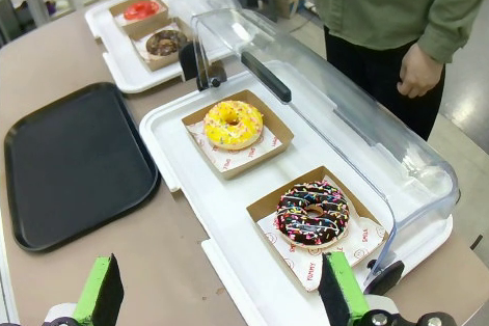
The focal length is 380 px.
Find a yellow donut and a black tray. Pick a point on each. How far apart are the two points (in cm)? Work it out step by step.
Yellow donut: at (234, 123), depth: about 60.5 cm
Black tray: at (81, 169), depth: about 60.3 cm
Difference in the image plane: about 27.4 cm
Depth difference = 60.5 - 60.3 = 0.2 cm
Total distance = sqrt(difference in the image plane^2 + depth difference^2) = sqrt(27.4^2 + 0.2^2) = 27.4 cm
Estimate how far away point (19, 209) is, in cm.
55.7
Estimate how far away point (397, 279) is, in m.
0.402
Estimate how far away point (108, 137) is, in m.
0.648
